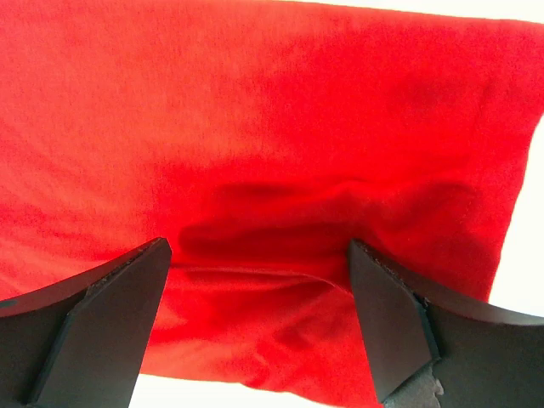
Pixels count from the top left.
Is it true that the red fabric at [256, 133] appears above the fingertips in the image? yes
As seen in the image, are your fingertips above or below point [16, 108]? below
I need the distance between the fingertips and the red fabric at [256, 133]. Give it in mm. roughly 49 millimeters
